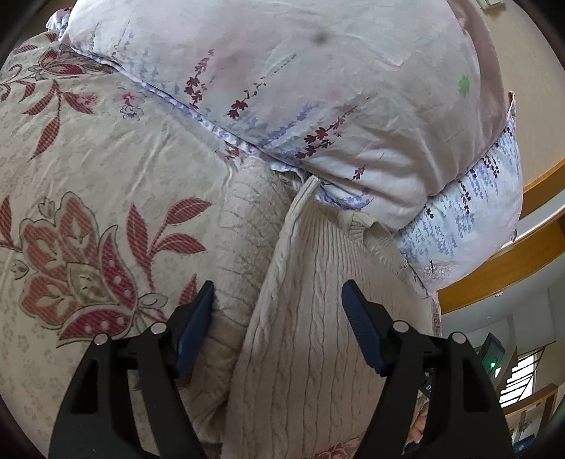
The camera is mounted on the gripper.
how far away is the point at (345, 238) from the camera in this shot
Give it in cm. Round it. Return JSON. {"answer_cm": 22}
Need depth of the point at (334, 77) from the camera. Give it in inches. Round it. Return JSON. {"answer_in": 5}
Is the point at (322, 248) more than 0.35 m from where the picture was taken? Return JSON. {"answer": false}
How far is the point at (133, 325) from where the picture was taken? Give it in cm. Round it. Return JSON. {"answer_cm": 8}
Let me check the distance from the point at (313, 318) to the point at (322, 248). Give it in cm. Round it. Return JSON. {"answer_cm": 6}
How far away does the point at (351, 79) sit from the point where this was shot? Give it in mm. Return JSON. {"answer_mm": 115}
